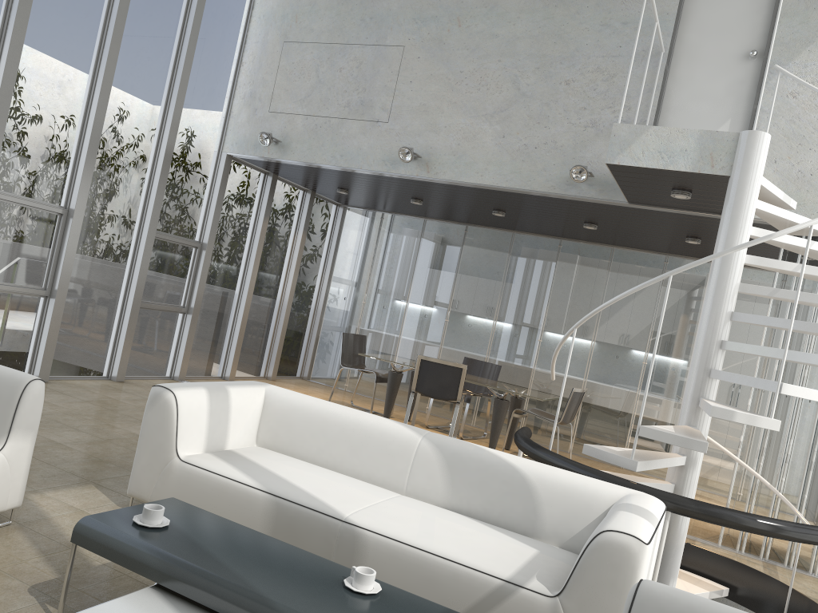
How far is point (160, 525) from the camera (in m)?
2.621
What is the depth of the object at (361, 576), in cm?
245.6
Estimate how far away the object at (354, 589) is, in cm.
244.9
